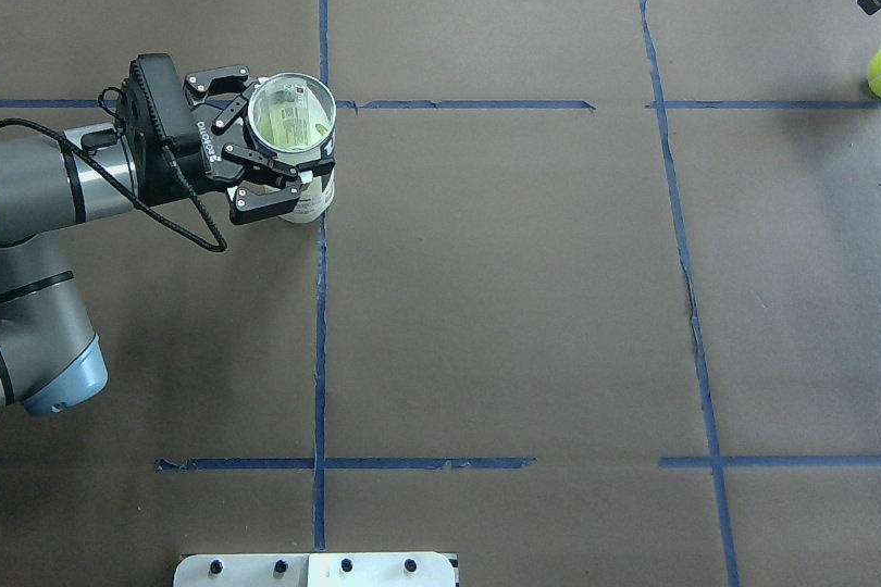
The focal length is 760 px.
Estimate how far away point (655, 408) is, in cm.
77.8
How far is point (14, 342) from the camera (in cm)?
63.1
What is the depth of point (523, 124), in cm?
89.2
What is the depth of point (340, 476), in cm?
75.6
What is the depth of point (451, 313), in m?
0.812
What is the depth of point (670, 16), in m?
0.941
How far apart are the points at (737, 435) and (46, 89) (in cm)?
84.3
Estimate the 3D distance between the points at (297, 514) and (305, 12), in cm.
57.4
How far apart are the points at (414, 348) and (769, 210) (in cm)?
43.3
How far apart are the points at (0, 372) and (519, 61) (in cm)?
65.7
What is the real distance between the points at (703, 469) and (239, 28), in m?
0.703
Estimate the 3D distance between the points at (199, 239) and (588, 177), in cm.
44.1
